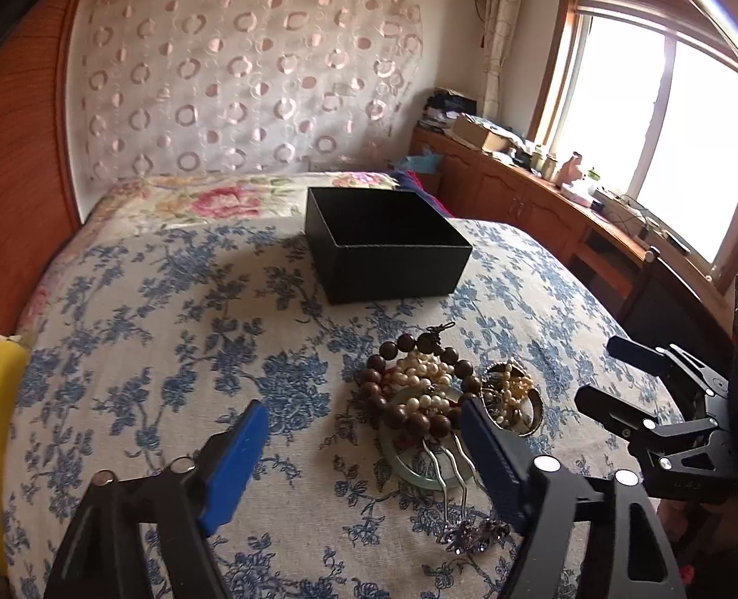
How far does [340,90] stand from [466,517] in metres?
2.220

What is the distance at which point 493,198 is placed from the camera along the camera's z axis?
1.563 meters

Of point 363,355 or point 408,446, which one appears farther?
point 363,355

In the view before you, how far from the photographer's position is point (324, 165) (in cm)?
205.0

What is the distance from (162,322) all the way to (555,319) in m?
0.399

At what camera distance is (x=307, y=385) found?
19.3 cm

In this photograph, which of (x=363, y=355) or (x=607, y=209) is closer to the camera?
(x=363, y=355)

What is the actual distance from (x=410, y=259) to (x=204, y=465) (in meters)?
0.216

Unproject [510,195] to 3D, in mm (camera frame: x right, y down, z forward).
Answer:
(753, -571, 1456)

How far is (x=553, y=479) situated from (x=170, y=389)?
211mm

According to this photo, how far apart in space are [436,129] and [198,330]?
225.0 cm

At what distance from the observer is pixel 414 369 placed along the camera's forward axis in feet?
0.644

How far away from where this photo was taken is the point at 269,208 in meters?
1.037

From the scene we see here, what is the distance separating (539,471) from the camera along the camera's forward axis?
0.062 m

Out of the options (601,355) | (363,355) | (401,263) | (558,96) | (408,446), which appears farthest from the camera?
(558,96)

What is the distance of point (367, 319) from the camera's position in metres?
0.252

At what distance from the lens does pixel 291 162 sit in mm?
1952

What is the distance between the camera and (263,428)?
0.313 ft

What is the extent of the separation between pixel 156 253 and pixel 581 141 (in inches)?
86.00

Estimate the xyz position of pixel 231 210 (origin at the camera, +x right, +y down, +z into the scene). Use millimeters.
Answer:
(-486, -326, 986)

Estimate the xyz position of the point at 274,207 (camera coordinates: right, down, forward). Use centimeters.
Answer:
(-34.3, -33.9, 104.7)

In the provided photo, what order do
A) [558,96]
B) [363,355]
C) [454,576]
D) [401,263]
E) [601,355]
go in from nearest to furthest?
1. [454,576]
2. [363,355]
3. [401,263]
4. [601,355]
5. [558,96]

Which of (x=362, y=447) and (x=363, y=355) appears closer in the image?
(x=362, y=447)
